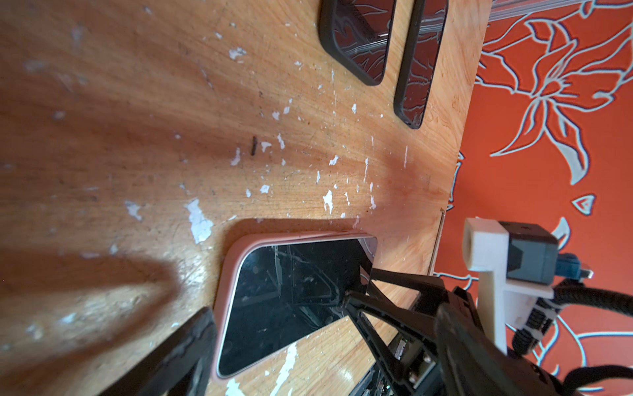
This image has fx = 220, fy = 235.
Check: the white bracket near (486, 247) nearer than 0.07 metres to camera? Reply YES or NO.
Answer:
NO.
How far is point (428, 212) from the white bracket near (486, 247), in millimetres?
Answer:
304
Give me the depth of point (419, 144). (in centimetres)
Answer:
32
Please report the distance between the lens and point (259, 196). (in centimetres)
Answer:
13
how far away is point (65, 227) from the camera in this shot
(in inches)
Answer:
3
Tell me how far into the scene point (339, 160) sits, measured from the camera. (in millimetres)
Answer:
178
